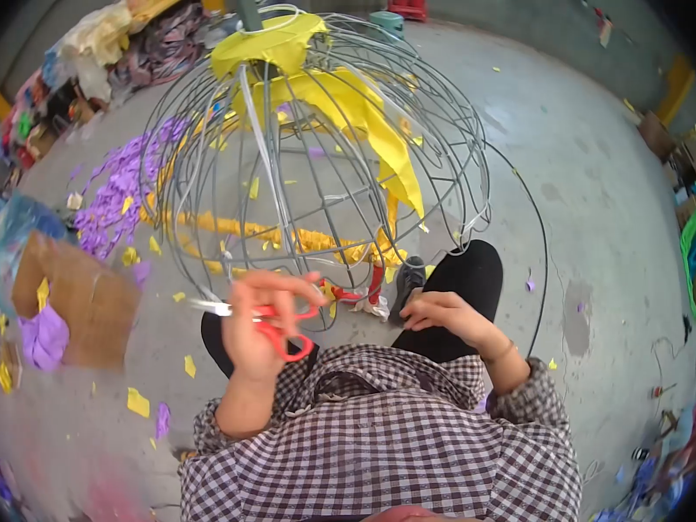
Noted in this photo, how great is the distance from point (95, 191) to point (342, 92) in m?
2.144

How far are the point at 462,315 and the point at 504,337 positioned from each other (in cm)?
7.9

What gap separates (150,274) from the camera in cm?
108.0

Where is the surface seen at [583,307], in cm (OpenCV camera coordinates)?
(116.9, 21.2, 92.7)

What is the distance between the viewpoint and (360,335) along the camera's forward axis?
0.952 metres

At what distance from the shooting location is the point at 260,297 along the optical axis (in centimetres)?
24.5

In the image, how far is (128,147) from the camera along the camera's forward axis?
4.716 feet

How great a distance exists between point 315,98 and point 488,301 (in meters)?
0.521

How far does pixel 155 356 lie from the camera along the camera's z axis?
91.8 centimetres

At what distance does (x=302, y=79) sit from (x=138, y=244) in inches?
53.55

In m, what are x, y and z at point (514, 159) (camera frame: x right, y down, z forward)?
(0.946, -0.578, 1.222)

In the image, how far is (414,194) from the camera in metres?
0.480

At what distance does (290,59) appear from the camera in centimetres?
30.2

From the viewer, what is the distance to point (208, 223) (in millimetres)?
566

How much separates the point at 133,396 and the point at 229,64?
54.34 inches

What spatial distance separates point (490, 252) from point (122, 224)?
1.791 metres

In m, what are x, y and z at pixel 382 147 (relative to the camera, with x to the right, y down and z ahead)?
(0.060, -0.194, 0.427)

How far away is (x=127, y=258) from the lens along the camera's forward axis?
3.617ft
